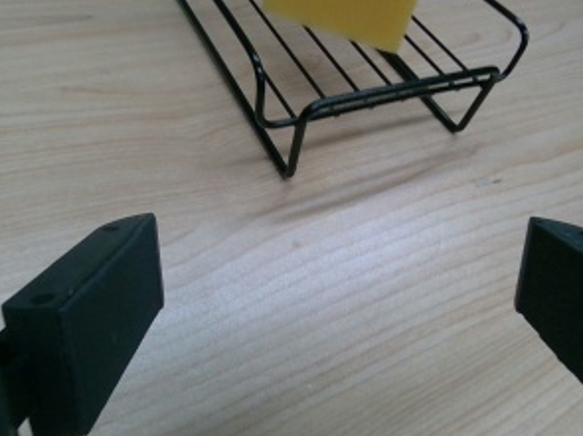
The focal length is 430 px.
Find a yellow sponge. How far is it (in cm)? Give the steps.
Location: (358, 6)
Opposite edges: (271, 12), (412, 12)
Apparent size = 412 - 271 = 141 px
Physical size ≈ 6.5 cm
Distance = focal length · physical size / apparent size = 430 · 6.5 / 141 = 19.8 cm
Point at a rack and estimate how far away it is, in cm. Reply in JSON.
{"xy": [455, 75], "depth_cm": 18.8}
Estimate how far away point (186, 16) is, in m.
0.254
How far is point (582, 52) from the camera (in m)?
0.328
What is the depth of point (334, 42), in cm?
26.9
